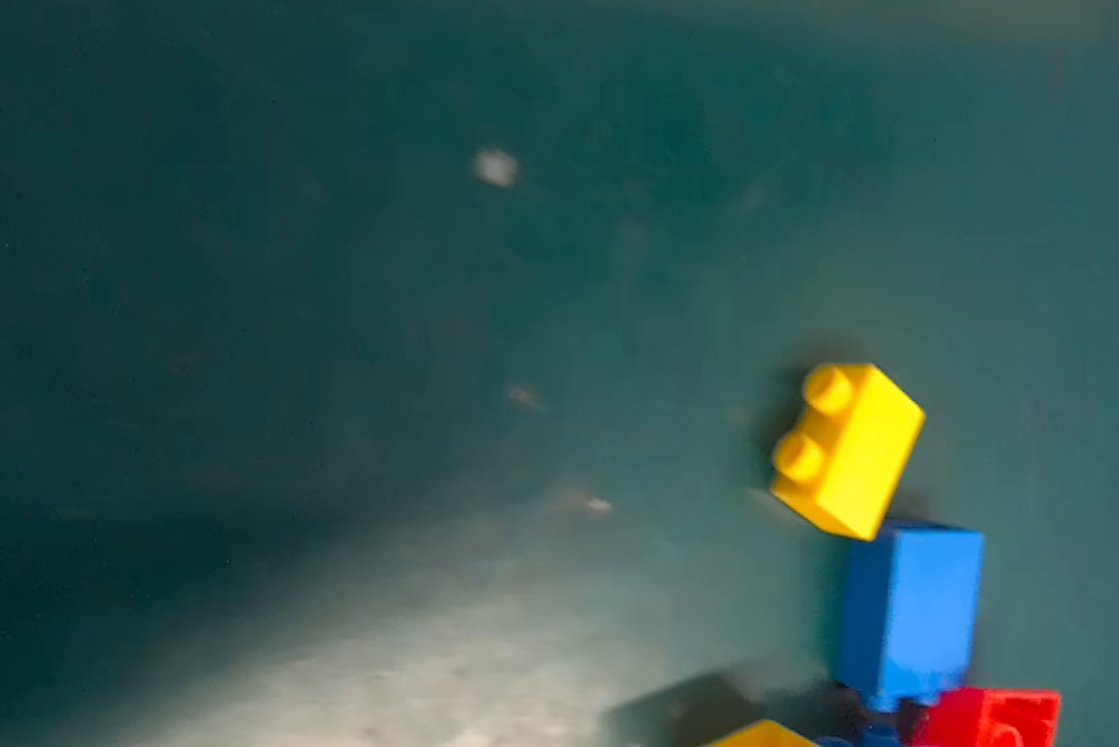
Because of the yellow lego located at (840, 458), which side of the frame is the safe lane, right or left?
Left
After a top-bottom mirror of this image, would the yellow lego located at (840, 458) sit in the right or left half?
Right
